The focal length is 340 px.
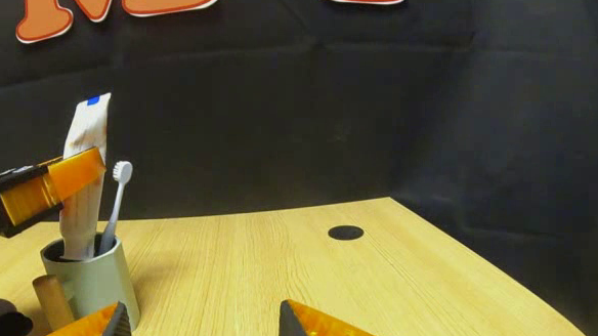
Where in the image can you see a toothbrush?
[116, 200]

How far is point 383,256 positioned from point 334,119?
0.267 m

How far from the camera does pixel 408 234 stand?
0.474m

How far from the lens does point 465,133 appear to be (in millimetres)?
600

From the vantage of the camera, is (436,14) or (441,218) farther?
(441,218)

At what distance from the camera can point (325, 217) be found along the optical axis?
0.558 meters

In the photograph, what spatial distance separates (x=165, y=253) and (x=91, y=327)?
361 mm

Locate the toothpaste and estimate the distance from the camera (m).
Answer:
(84,138), 0.206 m

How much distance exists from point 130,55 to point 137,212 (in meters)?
0.336

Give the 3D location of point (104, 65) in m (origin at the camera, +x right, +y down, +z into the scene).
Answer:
(-0.305, -0.197, 0.443)

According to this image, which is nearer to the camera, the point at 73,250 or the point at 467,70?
the point at 73,250

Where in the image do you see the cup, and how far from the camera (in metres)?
[93, 280], 0.217 metres

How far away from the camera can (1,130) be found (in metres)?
0.441

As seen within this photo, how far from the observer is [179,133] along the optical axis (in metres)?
0.520

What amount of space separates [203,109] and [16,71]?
36.7 cm

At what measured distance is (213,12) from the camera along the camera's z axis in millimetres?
444

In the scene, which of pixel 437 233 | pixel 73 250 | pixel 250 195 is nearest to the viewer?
pixel 73 250

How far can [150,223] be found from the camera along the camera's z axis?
1.822 ft

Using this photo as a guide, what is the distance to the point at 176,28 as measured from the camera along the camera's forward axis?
0.443m

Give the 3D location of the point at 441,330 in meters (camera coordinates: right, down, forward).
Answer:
(0.146, 0.162, 0.250)
